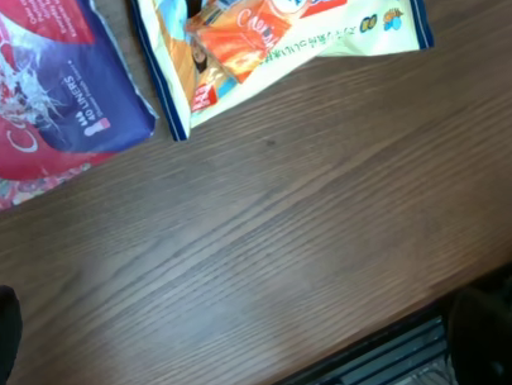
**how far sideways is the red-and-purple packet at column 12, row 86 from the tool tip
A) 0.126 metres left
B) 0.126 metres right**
A) 0.126 metres left

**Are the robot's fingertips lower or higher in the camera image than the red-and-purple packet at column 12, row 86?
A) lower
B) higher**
A) lower

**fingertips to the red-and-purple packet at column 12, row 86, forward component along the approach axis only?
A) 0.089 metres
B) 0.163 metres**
B) 0.163 metres

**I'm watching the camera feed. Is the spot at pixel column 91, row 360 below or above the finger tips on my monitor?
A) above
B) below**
B) below

